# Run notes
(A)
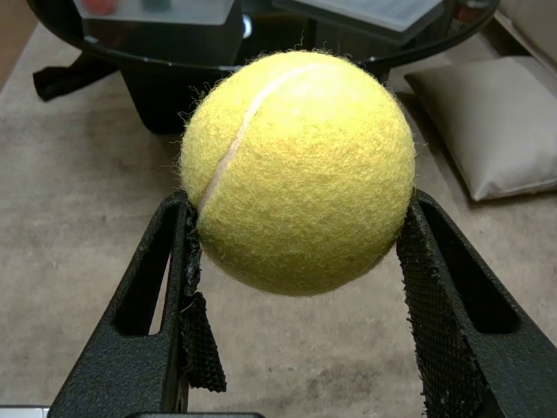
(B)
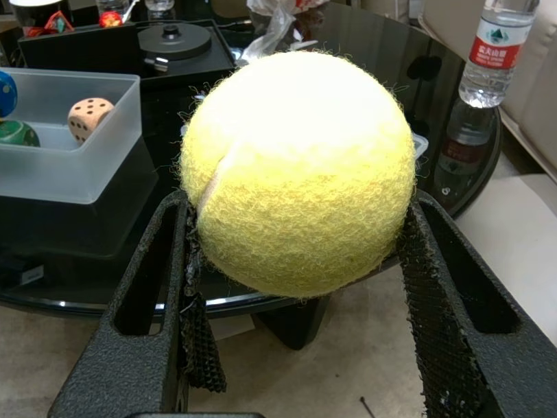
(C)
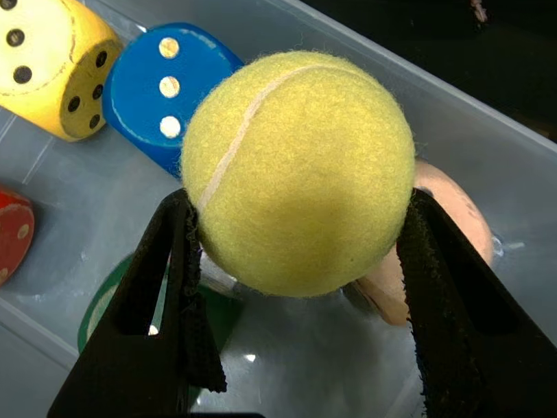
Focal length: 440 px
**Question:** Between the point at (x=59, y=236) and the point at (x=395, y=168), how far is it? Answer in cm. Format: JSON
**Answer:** {"value_cm": 17.4}

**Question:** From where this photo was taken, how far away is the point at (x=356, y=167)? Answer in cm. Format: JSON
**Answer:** {"value_cm": 9.1}

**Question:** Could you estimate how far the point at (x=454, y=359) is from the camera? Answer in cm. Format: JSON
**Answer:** {"value_cm": 7.6}

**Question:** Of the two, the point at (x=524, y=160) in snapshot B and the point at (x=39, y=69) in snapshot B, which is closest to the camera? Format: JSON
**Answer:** {"value": "point at (x=39, y=69) in snapshot B"}

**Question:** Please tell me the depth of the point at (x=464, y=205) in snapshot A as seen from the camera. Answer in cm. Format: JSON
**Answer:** {"value_cm": 100.7}

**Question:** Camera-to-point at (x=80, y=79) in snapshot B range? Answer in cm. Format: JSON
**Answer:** {"value_cm": 55.4}

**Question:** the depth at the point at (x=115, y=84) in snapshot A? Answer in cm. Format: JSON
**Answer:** {"value_cm": 131.8}

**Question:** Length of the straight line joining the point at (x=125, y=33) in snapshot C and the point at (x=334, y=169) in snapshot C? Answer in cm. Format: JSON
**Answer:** {"value_cm": 17.4}

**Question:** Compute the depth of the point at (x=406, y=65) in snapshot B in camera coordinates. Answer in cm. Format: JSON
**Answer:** {"value_cm": 77.1}

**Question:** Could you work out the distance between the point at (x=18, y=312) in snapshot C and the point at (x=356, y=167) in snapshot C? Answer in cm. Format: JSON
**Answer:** {"value_cm": 18.8}

